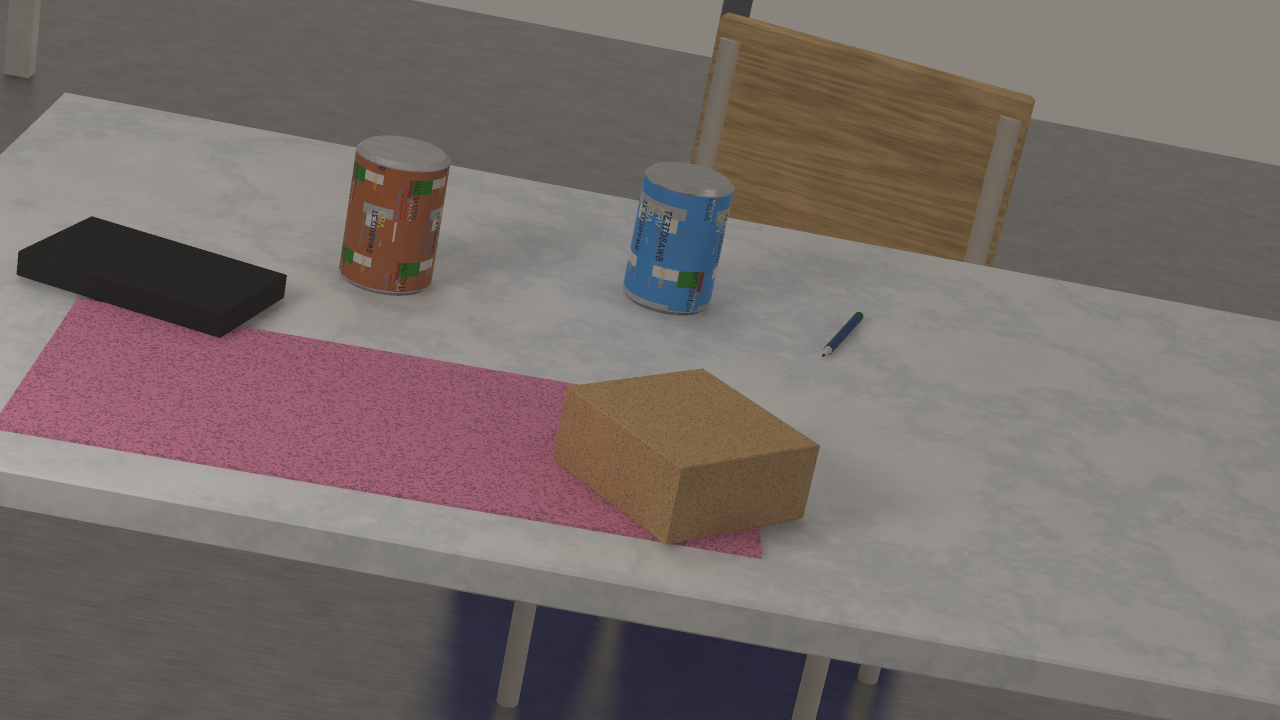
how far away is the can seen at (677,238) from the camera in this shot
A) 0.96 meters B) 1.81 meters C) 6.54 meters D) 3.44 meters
B
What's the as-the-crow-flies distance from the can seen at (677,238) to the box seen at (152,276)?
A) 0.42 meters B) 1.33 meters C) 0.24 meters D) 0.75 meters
A
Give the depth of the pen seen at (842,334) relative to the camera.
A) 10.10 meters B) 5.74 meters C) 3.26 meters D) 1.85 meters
D
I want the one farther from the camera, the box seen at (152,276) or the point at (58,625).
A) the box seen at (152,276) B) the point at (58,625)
B
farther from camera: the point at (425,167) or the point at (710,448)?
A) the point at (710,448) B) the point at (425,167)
B
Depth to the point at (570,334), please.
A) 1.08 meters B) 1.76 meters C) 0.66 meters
B
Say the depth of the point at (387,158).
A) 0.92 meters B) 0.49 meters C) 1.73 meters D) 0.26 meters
C
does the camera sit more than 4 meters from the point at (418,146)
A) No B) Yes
A
